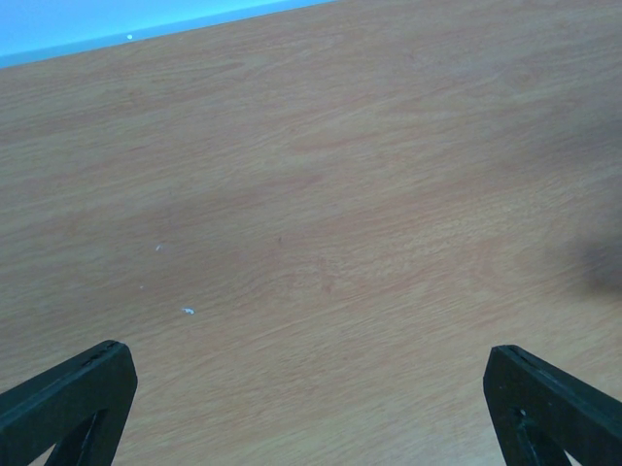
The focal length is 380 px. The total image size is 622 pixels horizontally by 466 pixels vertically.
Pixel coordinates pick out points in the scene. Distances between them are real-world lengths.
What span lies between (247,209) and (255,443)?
181 millimetres

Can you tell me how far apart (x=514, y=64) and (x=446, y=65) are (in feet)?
0.257

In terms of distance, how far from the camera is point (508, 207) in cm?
34.5

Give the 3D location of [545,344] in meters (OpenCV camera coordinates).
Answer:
(0.187, 0.090, 0.297)

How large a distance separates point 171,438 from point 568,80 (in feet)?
1.683

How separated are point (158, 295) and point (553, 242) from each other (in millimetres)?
338

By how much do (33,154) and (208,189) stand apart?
166 mm

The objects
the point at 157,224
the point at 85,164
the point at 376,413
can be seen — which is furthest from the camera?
the point at 85,164

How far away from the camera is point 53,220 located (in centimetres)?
31.9

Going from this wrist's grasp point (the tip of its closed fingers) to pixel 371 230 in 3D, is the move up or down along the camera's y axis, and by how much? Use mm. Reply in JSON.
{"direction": "up", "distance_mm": 33}

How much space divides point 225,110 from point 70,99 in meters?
0.154

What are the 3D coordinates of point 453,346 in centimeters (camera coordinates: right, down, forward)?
(11.2, 9.0, 29.3)

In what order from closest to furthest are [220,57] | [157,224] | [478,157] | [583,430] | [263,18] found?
1. [583,430]
2. [157,224]
3. [478,157]
4. [220,57]
5. [263,18]

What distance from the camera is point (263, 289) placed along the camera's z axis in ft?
0.996

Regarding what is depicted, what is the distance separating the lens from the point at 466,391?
27.9cm

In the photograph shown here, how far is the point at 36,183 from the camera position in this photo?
333 millimetres

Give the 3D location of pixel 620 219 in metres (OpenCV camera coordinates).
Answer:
(0.286, -0.009, 0.345)

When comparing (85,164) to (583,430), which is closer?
(583,430)

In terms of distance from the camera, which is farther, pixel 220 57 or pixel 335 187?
pixel 220 57

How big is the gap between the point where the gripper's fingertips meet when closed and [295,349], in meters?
0.199

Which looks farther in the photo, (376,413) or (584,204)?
(584,204)

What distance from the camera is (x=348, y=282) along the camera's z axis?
30.9cm

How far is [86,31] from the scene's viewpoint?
412 millimetres

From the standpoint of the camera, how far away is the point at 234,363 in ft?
0.918

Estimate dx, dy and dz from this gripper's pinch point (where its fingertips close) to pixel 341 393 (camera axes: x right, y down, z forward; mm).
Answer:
(24, 85, 180)

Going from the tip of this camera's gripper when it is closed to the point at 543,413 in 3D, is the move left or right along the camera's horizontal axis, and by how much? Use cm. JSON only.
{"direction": "right", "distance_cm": 4.5}

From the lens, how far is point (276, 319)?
11.59 inches
